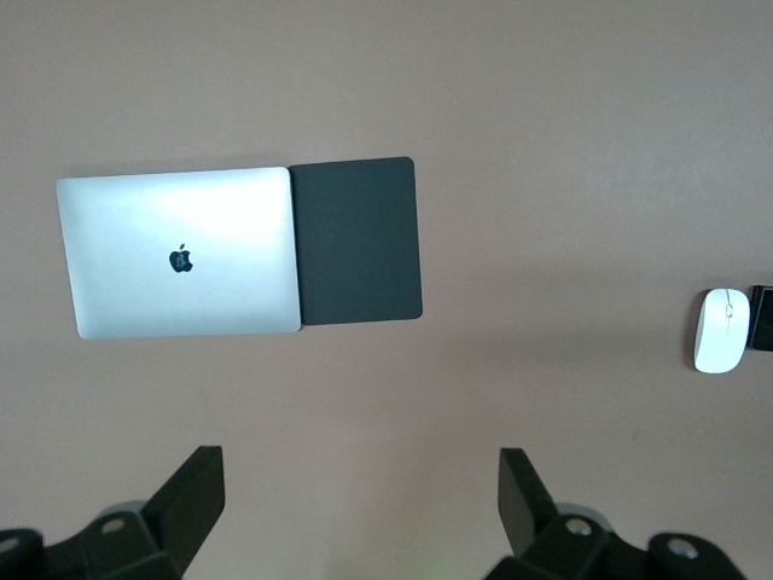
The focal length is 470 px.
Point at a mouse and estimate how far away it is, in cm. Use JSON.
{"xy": [722, 323], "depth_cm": 59.0}
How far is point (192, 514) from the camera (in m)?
0.129
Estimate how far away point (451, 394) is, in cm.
63.7
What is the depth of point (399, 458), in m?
0.654
